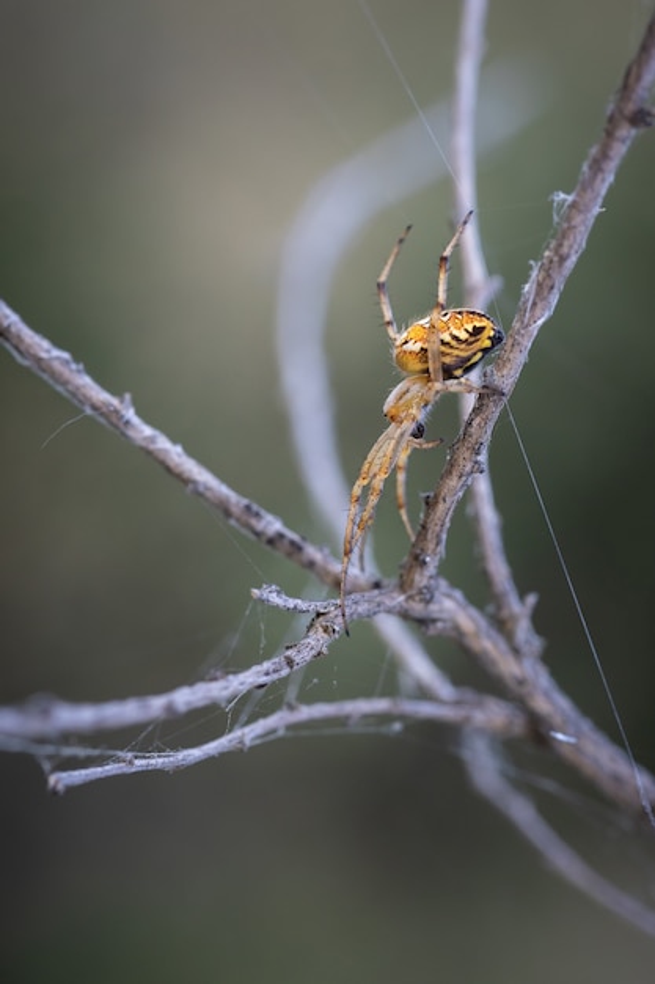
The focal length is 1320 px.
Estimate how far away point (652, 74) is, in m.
0.066
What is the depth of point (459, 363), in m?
0.093
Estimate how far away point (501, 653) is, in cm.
9.6
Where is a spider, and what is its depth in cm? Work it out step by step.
Location: (417, 393)
Opposite edges: (344, 626), (470, 211)
Size in pixels = √((470 - 344)² + (626 - 211)²) = 434 px
Physical size ≈ 3.1 cm
Distance = focal length · physical size / size in pixels = 1320 · 3.1 / 434 = 9.4 cm
